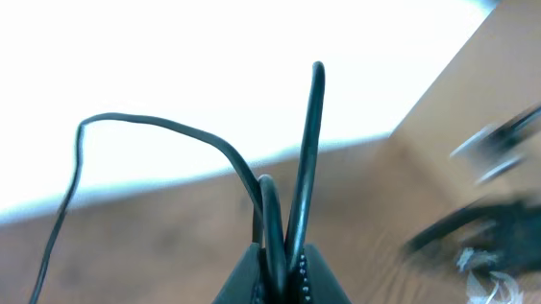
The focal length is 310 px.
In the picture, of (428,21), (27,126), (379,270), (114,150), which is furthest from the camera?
(428,21)

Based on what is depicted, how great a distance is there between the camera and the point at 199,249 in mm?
417

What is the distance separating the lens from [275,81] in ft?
1.517

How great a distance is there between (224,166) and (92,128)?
0.211 meters

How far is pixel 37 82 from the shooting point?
0.955 ft

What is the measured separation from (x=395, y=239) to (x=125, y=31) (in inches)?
20.83

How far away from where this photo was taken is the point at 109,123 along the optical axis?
368mm

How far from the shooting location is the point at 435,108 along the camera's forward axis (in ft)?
2.541

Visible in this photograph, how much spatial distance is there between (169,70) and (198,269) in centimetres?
24.7

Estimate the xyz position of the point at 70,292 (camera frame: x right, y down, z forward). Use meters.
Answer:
(-0.211, 0.150, 0.336)

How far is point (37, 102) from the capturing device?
0.305 m

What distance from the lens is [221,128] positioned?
1.594 ft

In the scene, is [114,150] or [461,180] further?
[461,180]

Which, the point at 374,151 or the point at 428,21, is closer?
the point at 428,21

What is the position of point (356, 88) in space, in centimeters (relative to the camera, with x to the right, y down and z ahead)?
(17.1, -12.5, 60.9)

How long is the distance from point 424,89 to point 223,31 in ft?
2.065

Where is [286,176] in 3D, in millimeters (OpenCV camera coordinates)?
(30, 45, 561)

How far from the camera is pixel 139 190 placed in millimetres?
441

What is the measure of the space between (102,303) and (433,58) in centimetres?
73.5

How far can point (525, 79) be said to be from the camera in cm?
61.1

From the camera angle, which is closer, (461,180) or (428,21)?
(428,21)

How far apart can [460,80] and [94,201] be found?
776 mm

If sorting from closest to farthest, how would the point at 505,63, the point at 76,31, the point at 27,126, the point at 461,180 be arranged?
the point at 76,31 < the point at 27,126 < the point at 505,63 < the point at 461,180
